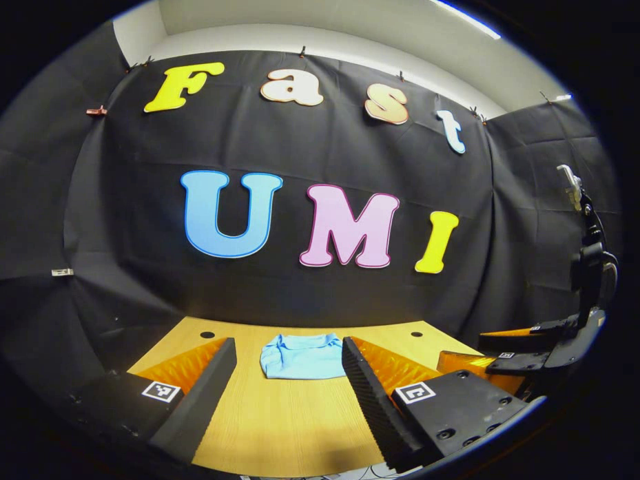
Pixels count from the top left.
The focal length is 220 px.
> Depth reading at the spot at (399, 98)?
Depth: 74.9 cm.
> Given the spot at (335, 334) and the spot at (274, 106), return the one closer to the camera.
The spot at (274, 106) is nearer the lens.
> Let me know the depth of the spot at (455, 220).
Depth: 89.0 cm.
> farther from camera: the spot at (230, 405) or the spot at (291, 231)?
The more distant is the spot at (291, 231).
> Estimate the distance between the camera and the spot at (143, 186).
I'd say 58.8 cm.
